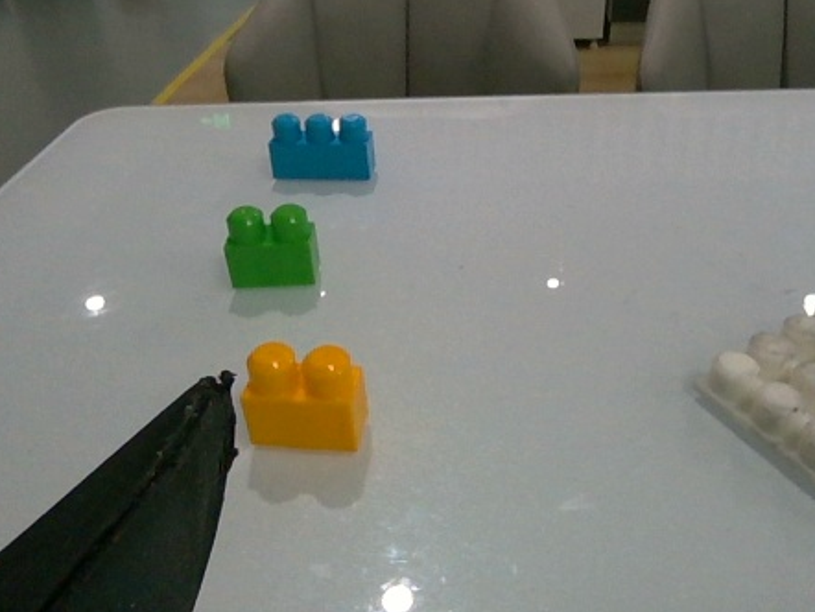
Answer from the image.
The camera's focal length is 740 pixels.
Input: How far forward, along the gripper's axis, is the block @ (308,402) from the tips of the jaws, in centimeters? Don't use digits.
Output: Twenty-one centimetres.
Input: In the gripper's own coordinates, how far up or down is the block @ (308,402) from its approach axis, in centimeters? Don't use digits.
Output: Twenty-two centimetres down.
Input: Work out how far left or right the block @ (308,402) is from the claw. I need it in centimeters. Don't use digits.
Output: Eight centimetres left.
